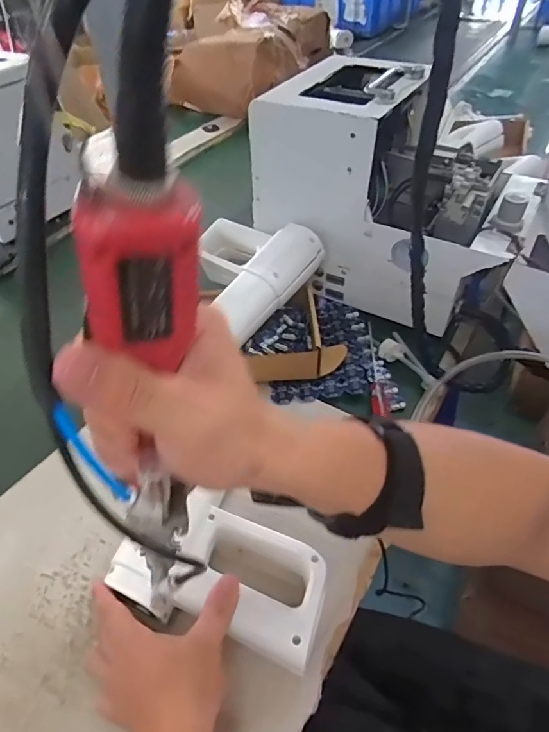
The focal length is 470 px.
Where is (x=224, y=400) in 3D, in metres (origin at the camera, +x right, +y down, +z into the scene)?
(-0.021, 0.014, 0.195)

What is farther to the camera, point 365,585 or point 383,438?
point 365,585

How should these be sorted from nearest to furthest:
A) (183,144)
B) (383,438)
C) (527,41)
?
(383,438)
(183,144)
(527,41)

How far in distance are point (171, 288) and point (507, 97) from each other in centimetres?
161.7

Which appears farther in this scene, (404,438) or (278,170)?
(278,170)

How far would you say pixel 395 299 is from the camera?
65.2cm

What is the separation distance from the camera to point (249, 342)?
605mm

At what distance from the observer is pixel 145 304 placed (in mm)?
159

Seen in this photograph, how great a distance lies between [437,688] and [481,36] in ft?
7.99

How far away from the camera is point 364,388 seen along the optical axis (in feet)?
1.94

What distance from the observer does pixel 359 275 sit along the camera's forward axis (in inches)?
25.83

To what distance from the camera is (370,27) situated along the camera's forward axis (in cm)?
187.2

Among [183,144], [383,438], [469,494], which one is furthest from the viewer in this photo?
[183,144]

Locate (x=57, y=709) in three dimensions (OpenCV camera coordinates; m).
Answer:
(-0.173, 0.272, 0.377)

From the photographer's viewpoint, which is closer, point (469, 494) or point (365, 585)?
point (469, 494)

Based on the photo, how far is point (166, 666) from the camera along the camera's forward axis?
0.35 m

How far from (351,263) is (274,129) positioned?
20.1 cm

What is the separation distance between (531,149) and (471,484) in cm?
122.8

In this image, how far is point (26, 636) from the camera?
41.2 centimetres

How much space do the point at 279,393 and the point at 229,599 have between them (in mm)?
267

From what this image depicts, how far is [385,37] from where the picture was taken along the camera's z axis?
1935mm

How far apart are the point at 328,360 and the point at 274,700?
363mm

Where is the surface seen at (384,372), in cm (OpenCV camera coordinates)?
(13.9, 0.7, 61.3)
